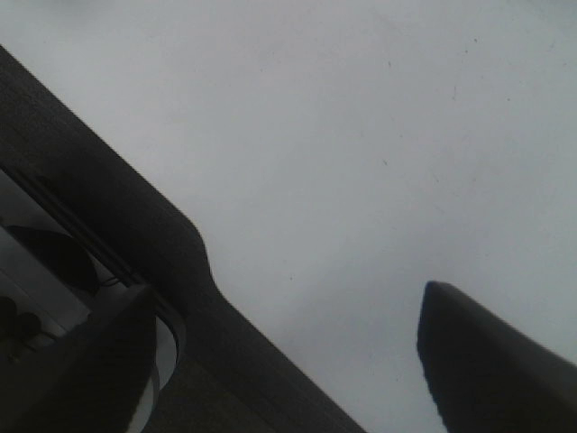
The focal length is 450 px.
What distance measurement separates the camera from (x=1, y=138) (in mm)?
1083

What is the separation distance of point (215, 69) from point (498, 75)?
0.23 m

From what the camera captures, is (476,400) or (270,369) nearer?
(476,400)

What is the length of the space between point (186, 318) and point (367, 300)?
2.715 feet

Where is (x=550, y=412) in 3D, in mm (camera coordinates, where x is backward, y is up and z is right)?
(-67, -32, 39)

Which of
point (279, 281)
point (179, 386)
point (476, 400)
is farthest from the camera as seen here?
point (179, 386)

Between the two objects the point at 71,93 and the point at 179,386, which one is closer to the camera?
the point at 71,93

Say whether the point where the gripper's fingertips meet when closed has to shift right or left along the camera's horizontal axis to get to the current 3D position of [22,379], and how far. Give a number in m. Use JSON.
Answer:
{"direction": "left", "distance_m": 0.044}

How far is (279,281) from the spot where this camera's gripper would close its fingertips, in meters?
0.22

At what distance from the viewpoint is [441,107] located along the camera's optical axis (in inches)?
14.48

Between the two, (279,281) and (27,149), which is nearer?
(279,281)

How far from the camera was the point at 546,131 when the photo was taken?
1.230ft

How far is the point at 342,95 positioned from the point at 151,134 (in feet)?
0.50

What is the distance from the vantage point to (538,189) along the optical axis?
36.9cm

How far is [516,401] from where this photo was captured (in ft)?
0.25

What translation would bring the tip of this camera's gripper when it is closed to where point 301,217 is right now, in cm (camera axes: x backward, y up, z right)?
(-22.8, 1.6, 1.0)

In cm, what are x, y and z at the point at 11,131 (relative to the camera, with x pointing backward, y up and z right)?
(-108.4, 16.1, -66.1)

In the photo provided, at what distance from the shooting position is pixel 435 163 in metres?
0.36

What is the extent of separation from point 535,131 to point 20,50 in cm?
41.1

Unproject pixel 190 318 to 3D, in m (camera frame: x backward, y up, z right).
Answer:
(-1.086, -0.289, -0.235)

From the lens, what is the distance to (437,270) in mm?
354

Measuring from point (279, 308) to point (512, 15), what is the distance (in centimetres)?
30.9

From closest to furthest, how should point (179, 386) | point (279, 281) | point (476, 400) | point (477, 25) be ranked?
point (476, 400) < point (279, 281) < point (477, 25) < point (179, 386)

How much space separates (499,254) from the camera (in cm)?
36.0

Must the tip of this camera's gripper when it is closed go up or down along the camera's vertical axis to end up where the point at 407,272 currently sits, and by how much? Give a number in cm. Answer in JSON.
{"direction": "down", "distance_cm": 2.6}

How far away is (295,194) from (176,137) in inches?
3.99

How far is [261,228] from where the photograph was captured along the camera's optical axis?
1.132 feet
